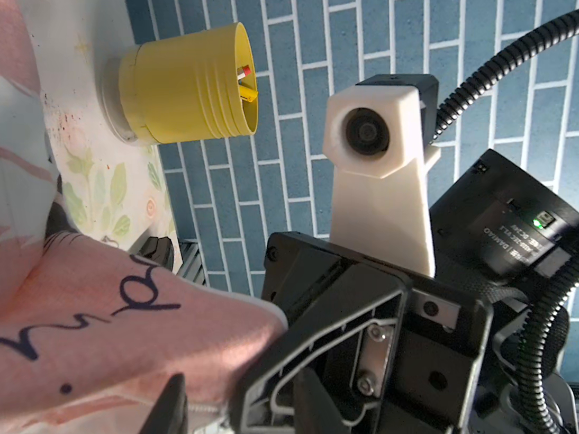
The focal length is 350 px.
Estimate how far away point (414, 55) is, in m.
0.46
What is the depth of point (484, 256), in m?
0.20
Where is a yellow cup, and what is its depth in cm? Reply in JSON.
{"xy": [181, 99], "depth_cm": 36.8}
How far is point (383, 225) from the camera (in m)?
0.16
